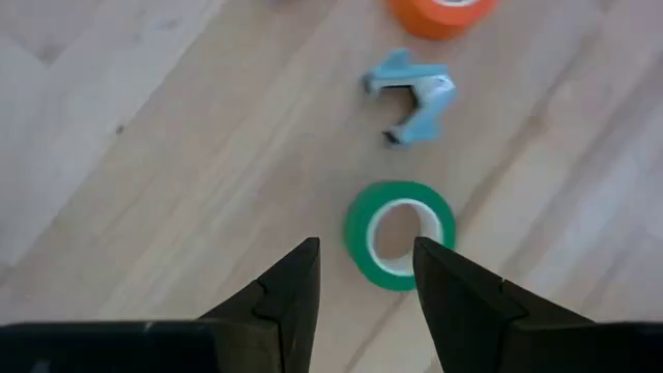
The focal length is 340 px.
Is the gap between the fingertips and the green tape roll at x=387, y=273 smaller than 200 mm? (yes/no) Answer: Yes
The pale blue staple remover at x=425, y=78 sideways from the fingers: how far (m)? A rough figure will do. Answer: 0.04 m to the right, roughly.
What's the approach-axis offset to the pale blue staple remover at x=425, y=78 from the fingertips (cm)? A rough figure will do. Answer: Something like 10 cm.
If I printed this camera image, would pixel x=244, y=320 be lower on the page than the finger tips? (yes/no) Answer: Yes.
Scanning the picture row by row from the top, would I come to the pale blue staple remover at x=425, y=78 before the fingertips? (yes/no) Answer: Yes.
